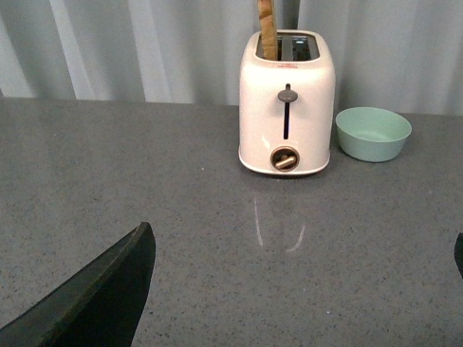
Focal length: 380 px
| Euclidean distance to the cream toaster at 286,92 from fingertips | 367 millimeters |
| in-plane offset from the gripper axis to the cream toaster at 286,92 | 13 millimeters right / 89 millimeters down |
